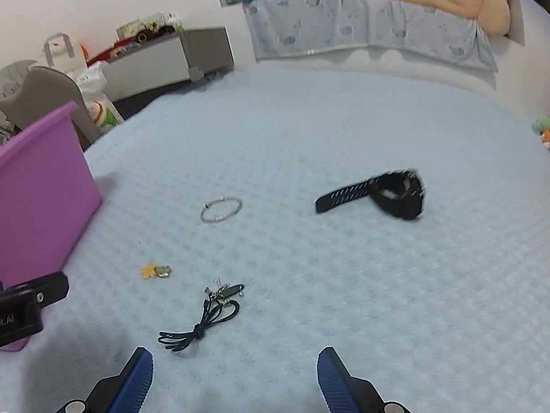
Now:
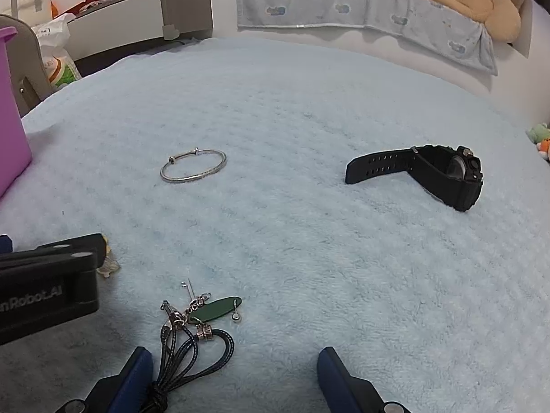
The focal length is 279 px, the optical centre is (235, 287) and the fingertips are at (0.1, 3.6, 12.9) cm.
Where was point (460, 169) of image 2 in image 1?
[405, 188]
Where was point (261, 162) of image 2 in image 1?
[264, 203]
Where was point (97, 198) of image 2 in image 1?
[161, 232]
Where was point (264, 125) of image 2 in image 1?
[269, 173]
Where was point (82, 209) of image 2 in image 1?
[153, 239]
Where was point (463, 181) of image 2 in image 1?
[401, 199]
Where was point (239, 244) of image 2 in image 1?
[245, 258]
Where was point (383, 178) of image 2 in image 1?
[346, 205]
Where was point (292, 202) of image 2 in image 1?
[280, 230]
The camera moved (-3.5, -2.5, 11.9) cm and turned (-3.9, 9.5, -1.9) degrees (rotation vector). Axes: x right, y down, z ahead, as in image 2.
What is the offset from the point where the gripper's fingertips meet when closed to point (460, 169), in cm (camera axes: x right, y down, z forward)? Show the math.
In image 1: (405, 188)
Lens distortion: too large to triangulate
Depth ≈ 15.7 cm
Right of the camera ≈ 18.7 cm
Down from the camera ≈ -9.8 cm
Offset = (right, down, depth) - fingertips = (18.7, -9.8, 15.7) - (0.1, 3.6, 12.9) = (18.6, -13.4, 2.8) cm
Is that point where the fingertips would close? no
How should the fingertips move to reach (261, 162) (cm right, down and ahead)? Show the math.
In image 1: (264, 203)
Lens distortion: small
Corrected for the turn = (264, 203) rotated by (3.9, -9.5, 1.9) degrees = (221, 182)
Disparity in x = 221 - 261 = -40 px
Pixels from centre = 221 - 235 = -14 px
Depth = (focal length × move right - pixels from centre × move ahead) / disparity = (279 × (-3.5) - (-14) × 11.9) / (-40) = (-976.5 - (-166.6)) / (-40) = -809.9 / (-40) = 20.2 cm
Right of the camera ≈ 2.1 cm
Down from the camera ≈ -9.8 cm
Offset = (right, down, depth) - fingertips = (2.1, -9.8, 20.2) - (0.1, 3.6, 12.9) = (2.0, -13.4, 7.3) cm
Is that point where the fingertips would close? no
